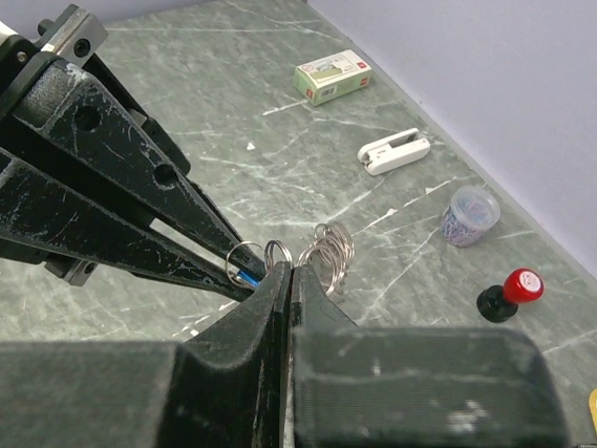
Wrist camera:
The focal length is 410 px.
Between the surface at (132,302) and the surface at (453,102), which is nearer the lens? surface at (132,302)
Between the surface at (35,12) and the surface at (532,71), which is nearer the lens? surface at (532,71)
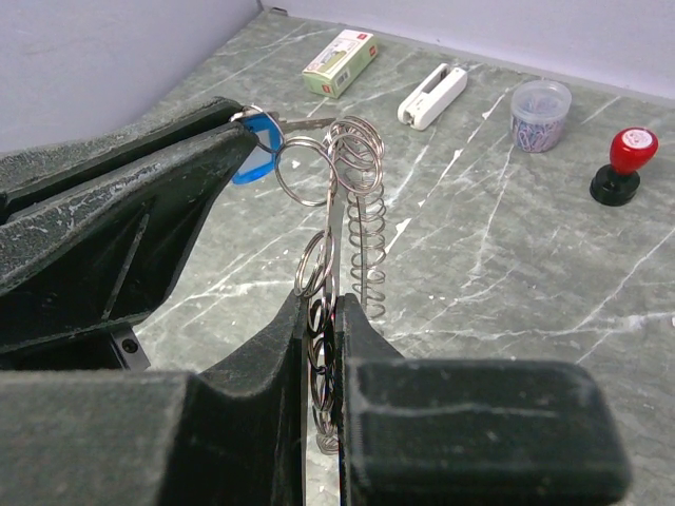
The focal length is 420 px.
Between the surface at (484,80) and the surface at (58,157), which is nearer the lens? surface at (58,157)
Between the surface at (555,115) and the surface at (124,396), which is nearer the lens? surface at (124,396)
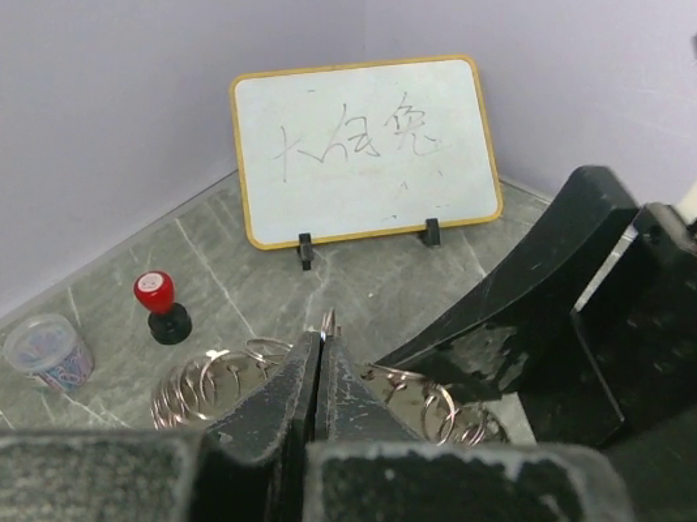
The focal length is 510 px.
Between the surface at (86,375) and the surface at (653,356), which is nearer the lens? surface at (653,356)
Between the surface at (93,145) and the surface at (424,30), which is nearer the lens? surface at (93,145)
